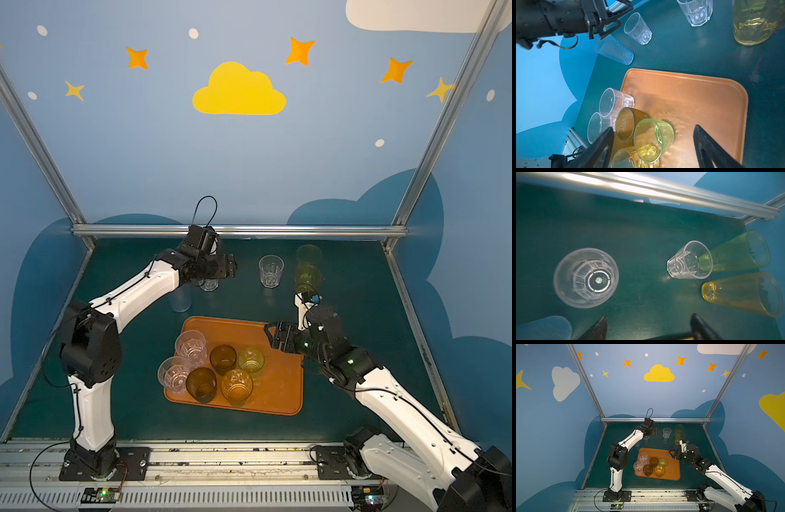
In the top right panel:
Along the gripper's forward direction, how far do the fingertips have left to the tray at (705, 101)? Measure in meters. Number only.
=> 0.110
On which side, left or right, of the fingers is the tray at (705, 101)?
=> right
